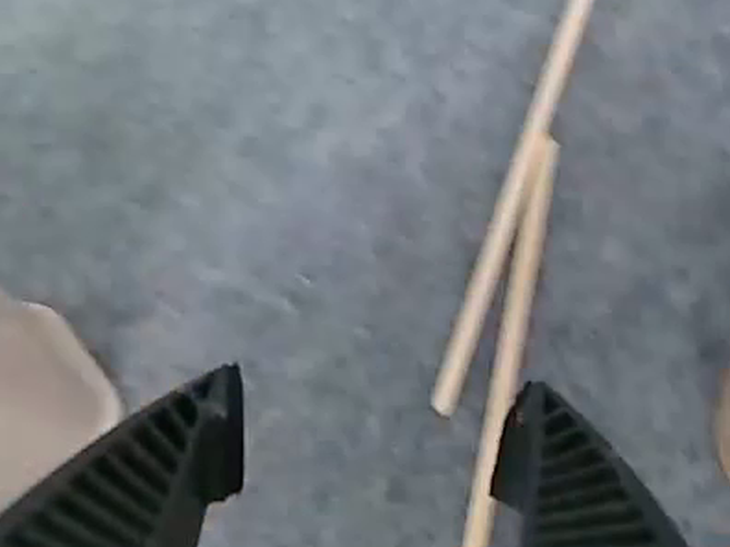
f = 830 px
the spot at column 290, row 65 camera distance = 32.6 cm
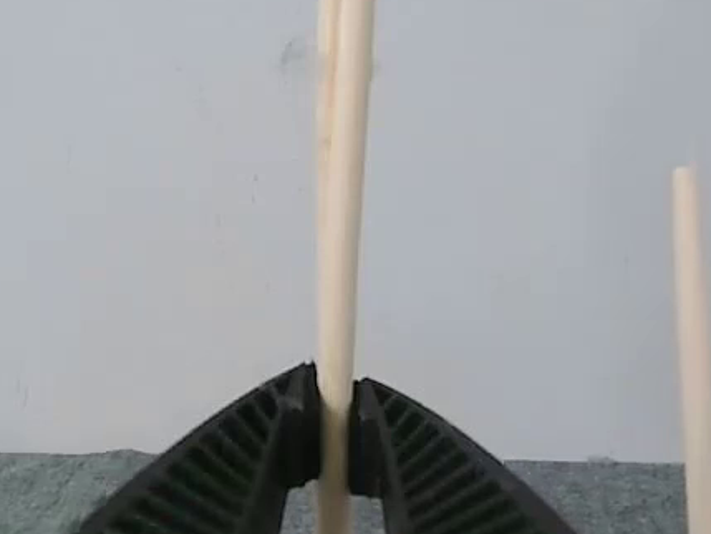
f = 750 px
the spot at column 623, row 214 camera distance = 34.9 cm
